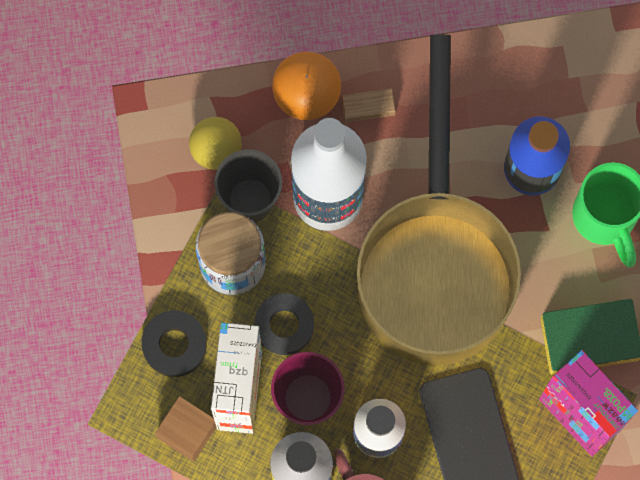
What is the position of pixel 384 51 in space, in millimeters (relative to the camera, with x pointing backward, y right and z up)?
(-3036, 70, 205)

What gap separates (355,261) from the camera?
299.2 cm

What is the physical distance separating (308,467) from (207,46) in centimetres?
113.6

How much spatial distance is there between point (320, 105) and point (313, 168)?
19.6cm

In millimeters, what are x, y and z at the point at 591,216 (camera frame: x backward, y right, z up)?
(-2905, 283, 24)

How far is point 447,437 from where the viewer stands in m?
2.948

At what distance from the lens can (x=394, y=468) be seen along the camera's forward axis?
9.679 feet

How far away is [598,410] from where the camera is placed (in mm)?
2784

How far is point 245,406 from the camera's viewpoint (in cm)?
278.4

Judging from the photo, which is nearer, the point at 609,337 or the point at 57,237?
the point at 609,337

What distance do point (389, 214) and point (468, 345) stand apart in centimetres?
17.3

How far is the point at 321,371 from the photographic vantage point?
2.938m

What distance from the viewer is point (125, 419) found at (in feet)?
9.710

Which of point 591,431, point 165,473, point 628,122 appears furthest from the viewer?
point 165,473

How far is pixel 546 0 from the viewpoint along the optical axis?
3.781 meters

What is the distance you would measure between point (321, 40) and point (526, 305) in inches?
34.82

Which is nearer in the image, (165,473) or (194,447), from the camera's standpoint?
(194,447)
